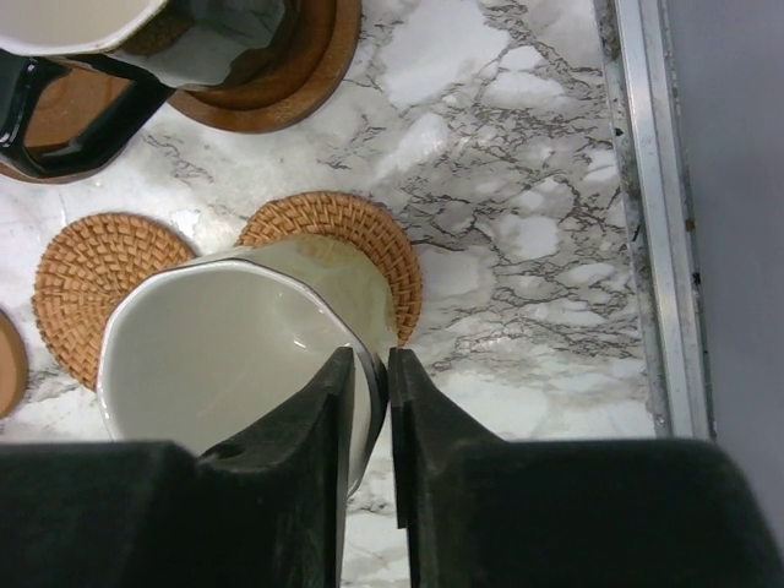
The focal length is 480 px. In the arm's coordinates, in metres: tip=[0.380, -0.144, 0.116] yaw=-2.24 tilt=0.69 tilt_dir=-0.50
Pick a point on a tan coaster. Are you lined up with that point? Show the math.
Tan coaster: pixel (12, 348)
Where the gripper would land, going straight down: (372, 355)
Error right in the picture ≈ -0.223 m
Error up in the picture ≈ -0.037 m
Picture right, in the arm's axes = (cos(yaw), sin(yaw)) = (cos(-2.24), sin(-2.24)) = (-0.620, -0.784)
Picture up, in the arm's axes = (-sin(yaw), cos(yaw)) = (0.784, -0.620)
Move = error right × picture right + error up × picture up = -0.223 × (-0.620, -0.784) + (-0.037) × (0.784, -0.620) = (0.109, 0.198) m
New position = tip + move = (0.380, -0.144) + (0.109, 0.198) = (0.489, 0.054) m
Distance to move = √(0.109² + 0.198²) = 0.226 m
Lined up (within 0.02 m)? 0.226 ≥ 0.02, so no
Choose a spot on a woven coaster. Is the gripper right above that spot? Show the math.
Woven coaster: pixel (102, 256)
Where the gripper would land, going straight down: (372, 355)
Error right in the picture ≈ -0.160 m
Error up in the picture ≈ 0.017 m
Picture right, in the arm's axes = (cos(yaw), sin(yaw)) = (cos(-2.24), sin(-2.24)) = (-0.620, -0.784)
Picture up, in the arm's axes = (-sin(yaw), cos(yaw)) = (0.784, -0.620)
Move = error right × picture right + error up × picture up = -0.160 × (-0.620, -0.784) + 0.017 × (0.784, -0.620) = (0.113, 0.115) m
New position = tip + move = (0.380, -0.144) + (0.113, 0.115) = (0.493, -0.029) m
Distance to move = √(0.113² + 0.115²) = 0.161 m
Lined up (within 0.02 m)? 0.161 ≥ 0.02, so no
